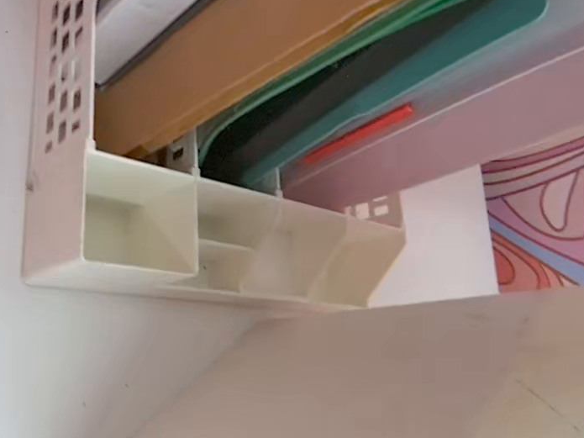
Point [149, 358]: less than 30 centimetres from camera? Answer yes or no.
no
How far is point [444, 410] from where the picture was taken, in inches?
~11.3 inches
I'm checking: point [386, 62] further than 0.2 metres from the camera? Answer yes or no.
yes
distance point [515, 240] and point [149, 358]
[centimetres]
~67.8 centimetres
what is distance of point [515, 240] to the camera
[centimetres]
~93.8 centimetres
